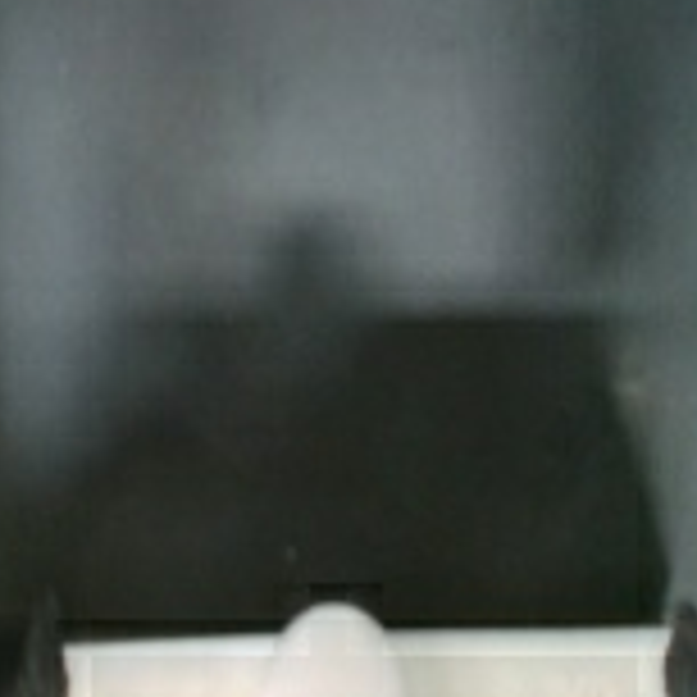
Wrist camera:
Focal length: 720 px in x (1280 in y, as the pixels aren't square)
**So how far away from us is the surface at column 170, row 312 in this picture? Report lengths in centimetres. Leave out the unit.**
9.9

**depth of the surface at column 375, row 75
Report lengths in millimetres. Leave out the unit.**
90

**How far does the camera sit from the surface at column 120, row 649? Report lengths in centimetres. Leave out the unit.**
10.6

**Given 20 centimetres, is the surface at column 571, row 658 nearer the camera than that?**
yes

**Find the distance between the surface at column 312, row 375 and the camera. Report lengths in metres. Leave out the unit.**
0.103

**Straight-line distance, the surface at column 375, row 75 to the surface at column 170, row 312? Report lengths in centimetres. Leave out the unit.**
3.4

